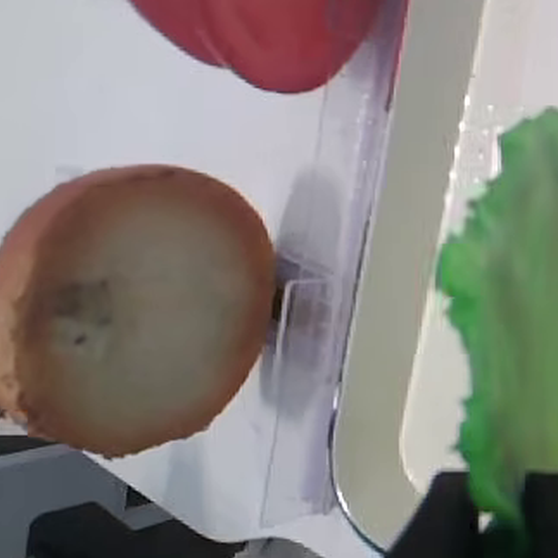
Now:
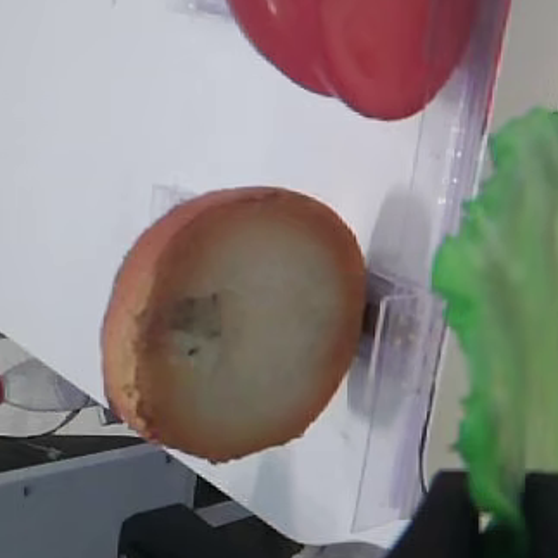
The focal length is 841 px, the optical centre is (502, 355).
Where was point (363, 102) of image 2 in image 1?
[259, 74]
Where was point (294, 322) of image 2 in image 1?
[195, 308]
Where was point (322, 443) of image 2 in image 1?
[233, 436]
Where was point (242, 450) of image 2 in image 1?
[140, 444]
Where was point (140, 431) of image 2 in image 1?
[25, 425]
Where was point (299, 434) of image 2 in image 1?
[203, 427]
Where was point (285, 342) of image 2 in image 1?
[186, 330]
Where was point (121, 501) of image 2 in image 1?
[44, 503]
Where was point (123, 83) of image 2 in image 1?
[22, 61]
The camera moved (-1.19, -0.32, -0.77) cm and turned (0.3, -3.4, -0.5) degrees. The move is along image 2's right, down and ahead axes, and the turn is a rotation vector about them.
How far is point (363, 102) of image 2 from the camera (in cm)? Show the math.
In image 1: (259, 74)
Lens distortion: small
Without the rotation = (259, 74) rotated by (-0.3, 3.4, 0.5) degrees = (315, 81)
Disparity in x = 315 - 363 = -48 px
Pixels from centre = 315 - 502 = -187 px
Depth = (focal length * move right - pixels from centre * move ahead) / disparity = (841 * (-1.19) - (-187) * (-0.77)) / (-48) = (-1000.79 - 143.99) / (-48) = -1144.78 / (-48) = 23.8 cm
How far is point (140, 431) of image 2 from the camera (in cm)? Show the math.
In image 1: (25, 425)
Lens distortion: small
Without the rotation = (25, 425) rotated by (-0.3, 3.4, 0.5) degrees = (88, 423)
Disparity in x = 88 - 140 = -52 px
Pixels from centre = 88 - 502 = -414 px
Depth = (focal length * move right - pixels from centre * move ahead) / disparity = (841 * (-1.19) - (-414) * (-0.77)) / (-52) = (-1000.79 - 318.78) / (-52) = -1319.57 / (-52) = 25.4 cm
